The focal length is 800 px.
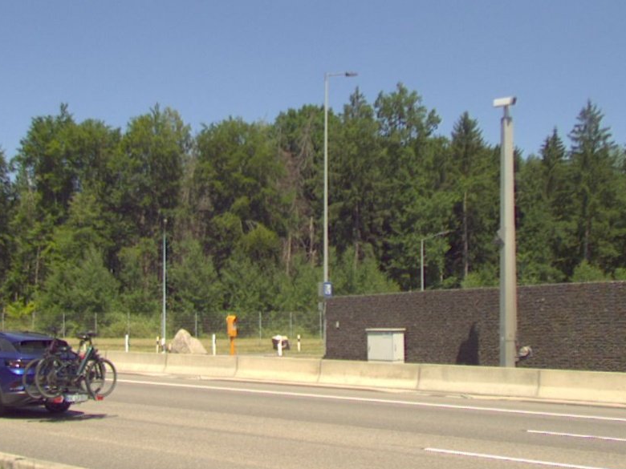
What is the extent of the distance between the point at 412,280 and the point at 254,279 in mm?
15564

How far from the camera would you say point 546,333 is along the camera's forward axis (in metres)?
26.5

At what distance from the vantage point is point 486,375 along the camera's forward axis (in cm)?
2337

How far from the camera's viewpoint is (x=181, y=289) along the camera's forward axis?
6879 cm

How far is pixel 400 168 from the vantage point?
7820cm

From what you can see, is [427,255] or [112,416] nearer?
[112,416]

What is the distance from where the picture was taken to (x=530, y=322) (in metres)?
26.8

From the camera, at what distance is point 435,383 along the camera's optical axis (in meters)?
24.2

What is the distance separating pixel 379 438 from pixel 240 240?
194ft

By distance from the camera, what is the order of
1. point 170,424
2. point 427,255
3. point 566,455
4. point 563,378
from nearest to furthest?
point 566,455
point 170,424
point 563,378
point 427,255

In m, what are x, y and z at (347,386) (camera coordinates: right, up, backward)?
(1.07, -4.68, -25.57)

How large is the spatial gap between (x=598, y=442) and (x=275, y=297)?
60.6 metres

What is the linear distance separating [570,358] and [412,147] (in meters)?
57.4

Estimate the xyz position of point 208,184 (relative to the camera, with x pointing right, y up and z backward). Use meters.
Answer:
(-10.31, 4.79, -78.29)

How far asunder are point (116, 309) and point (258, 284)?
14.2 metres

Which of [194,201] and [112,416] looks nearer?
[112,416]

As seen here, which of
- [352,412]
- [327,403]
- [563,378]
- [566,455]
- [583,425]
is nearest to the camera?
[566,455]

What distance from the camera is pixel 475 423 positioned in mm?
16403

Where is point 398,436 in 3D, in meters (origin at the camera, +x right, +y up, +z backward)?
(1.43, -3.31, -13.64)

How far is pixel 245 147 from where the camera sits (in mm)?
76673

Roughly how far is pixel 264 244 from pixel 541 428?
5796cm

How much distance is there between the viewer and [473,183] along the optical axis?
274ft

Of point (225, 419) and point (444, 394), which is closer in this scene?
point (225, 419)
